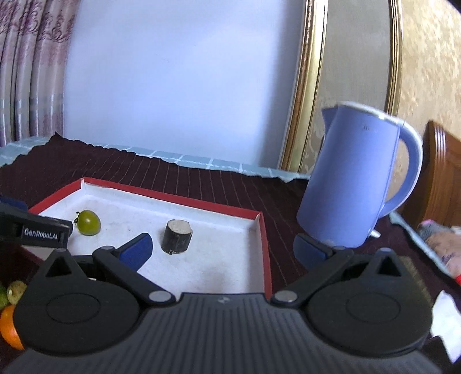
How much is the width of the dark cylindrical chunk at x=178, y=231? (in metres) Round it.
0.03 metres
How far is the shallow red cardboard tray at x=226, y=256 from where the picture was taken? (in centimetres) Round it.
26 centimetres
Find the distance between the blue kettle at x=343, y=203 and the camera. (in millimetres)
295 millimetres
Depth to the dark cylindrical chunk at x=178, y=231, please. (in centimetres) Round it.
24 centimetres
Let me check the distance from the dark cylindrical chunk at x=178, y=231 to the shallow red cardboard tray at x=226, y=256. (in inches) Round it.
3 inches
